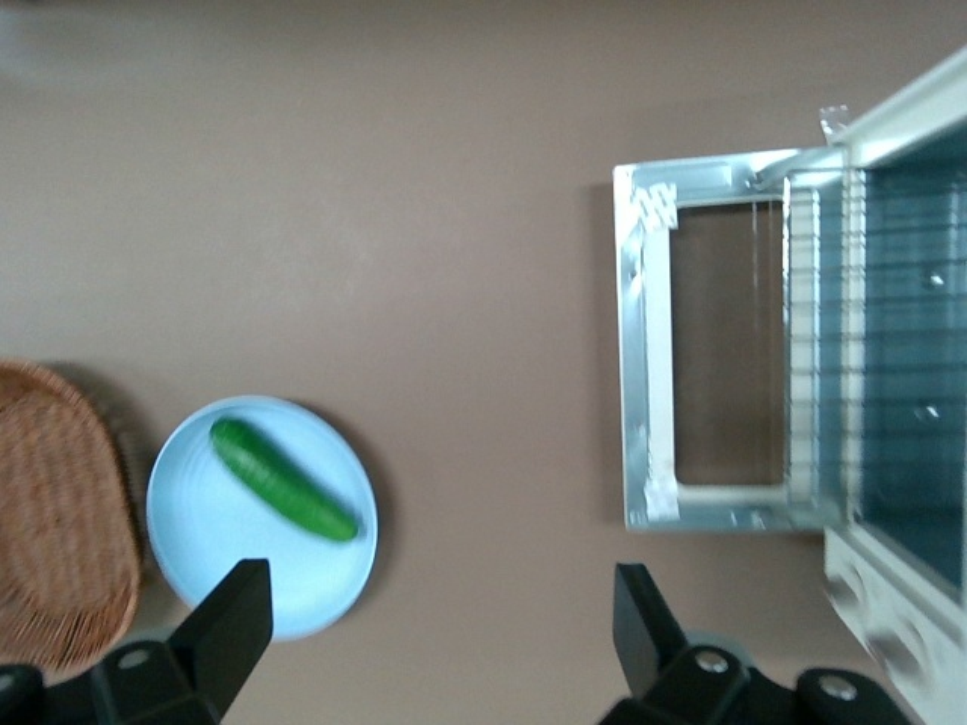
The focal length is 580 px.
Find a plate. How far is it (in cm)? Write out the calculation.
Position in the image: (209, 521)
Edge pixels: (153, 468), (374, 558)
Size in pixels = √((374 − 153)² + (558 − 468)²) = 239 px
True size ≈ 22.3 cm
Depth = focal length × true size / size in pixels = 580 × 22.3 / 239 = 54.1 cm
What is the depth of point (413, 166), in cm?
50.5
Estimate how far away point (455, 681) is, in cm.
55.0
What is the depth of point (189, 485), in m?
0.552
